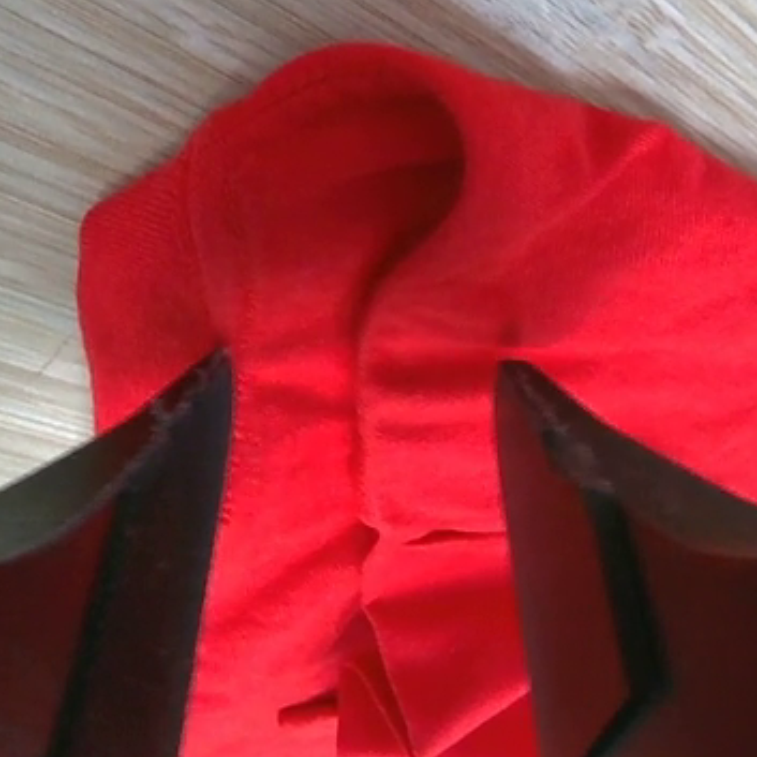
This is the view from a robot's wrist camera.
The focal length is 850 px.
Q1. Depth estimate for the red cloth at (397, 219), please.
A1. about 13.3 centimeters

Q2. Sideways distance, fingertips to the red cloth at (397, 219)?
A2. 0.5 centimeters right

